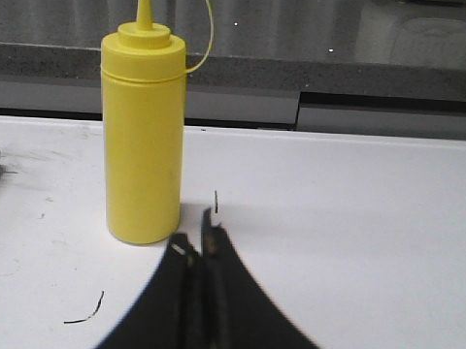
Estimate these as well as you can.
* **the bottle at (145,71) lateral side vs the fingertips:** Left
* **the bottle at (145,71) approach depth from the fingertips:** 0.22 meters
